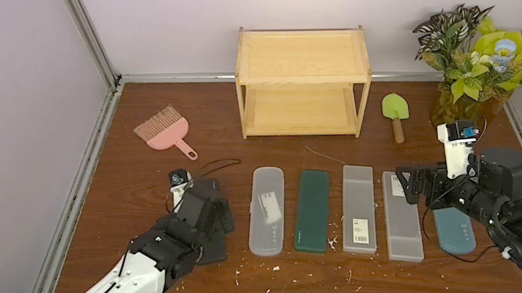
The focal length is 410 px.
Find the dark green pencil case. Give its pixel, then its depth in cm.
(312, 230), 90.4 cm
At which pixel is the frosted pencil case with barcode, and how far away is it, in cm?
(358, 181), 98.8 cm
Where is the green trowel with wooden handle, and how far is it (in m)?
(395, 107), 1.157 m
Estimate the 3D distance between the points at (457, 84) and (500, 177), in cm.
43.3
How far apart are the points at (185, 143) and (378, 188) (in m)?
0.508
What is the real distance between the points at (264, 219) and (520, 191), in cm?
55.0
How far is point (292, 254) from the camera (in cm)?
89.4
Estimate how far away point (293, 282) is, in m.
0.855
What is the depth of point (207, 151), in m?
1.081
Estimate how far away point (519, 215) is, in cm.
55.4
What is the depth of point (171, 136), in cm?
110.0
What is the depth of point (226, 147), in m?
1.086
